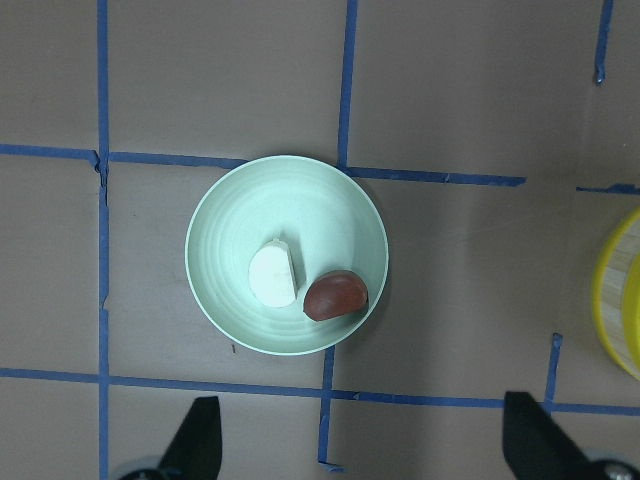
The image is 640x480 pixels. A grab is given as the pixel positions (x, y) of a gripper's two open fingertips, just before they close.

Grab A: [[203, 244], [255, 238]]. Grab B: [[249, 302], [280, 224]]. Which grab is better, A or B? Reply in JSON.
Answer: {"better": "B", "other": "finger_hits_object"}

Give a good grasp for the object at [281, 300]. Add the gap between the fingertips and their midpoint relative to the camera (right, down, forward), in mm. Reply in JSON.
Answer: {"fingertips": [[242, 274], [304, 265]], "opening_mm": 65, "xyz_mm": [-51, 29, 479]}

